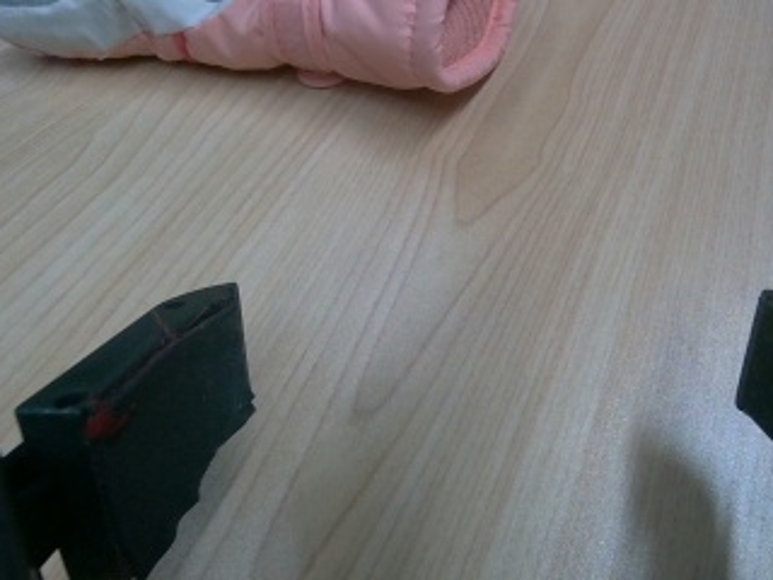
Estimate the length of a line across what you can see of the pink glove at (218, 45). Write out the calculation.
True size ≈ 18.1 cm
Edges: (15, 45), (506, 45)
Apparent size = 506 - 15 = 491 px
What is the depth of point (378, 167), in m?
0.16
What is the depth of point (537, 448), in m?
0.11
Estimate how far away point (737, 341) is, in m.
0.12
